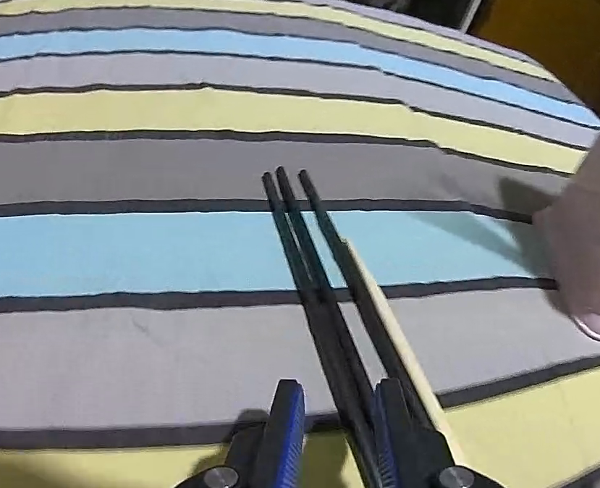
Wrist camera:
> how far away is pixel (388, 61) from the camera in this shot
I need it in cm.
35.5 centimetres
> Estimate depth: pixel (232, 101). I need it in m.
0.258 metres
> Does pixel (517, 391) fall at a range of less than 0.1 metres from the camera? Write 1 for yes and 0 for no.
0
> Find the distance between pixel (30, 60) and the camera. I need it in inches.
10.0 inches
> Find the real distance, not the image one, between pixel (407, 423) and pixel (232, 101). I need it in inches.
8.6 inches
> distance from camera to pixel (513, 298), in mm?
198 millimetres
